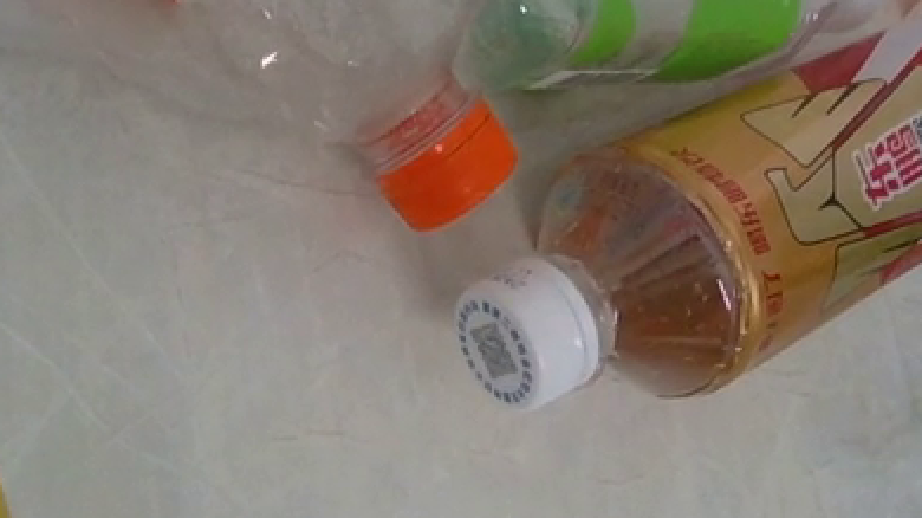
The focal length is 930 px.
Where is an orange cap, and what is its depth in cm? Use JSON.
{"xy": [462, 169], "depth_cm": 19.6}
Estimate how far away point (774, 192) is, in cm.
21.1
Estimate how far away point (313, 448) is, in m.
0.21
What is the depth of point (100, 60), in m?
0.20
